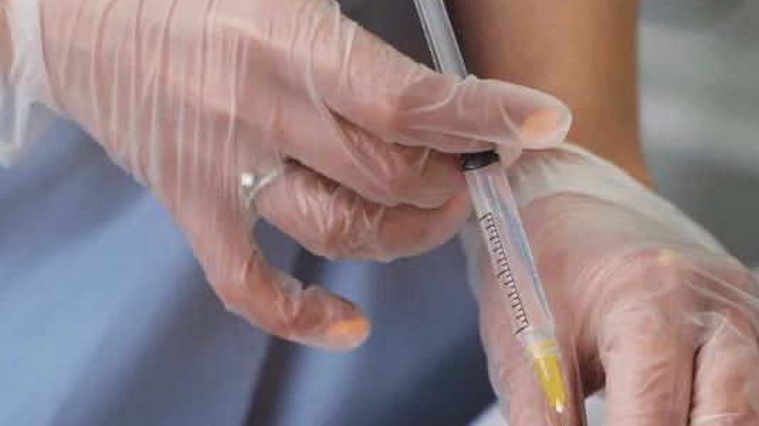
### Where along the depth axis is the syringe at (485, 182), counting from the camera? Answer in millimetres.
657 mm

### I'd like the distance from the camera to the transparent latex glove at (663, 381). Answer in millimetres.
633 mm

